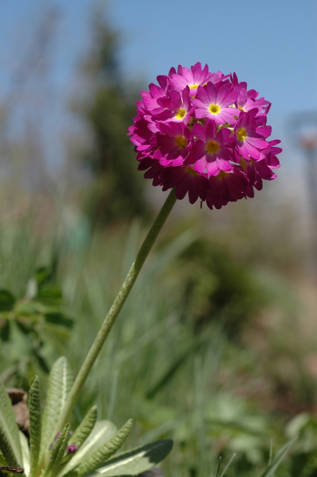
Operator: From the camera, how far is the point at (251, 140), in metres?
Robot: 0.264
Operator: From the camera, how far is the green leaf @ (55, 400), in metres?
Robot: 0.299
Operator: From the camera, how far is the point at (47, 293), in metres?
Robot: 0.397
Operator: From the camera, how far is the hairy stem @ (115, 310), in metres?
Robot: 0.267
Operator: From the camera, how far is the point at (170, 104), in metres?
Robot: 0.267
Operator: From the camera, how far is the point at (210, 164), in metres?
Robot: 0.257
